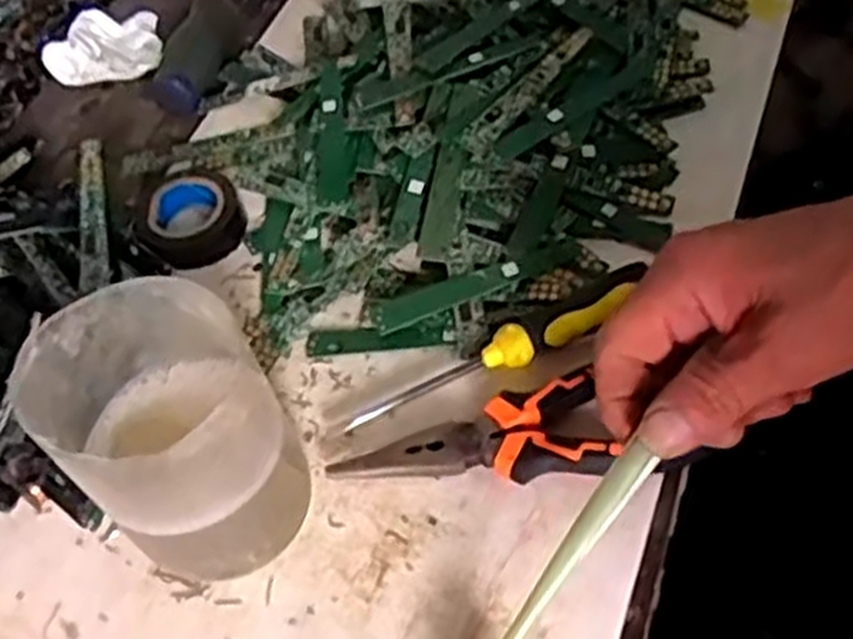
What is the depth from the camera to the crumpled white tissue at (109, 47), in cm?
58.2
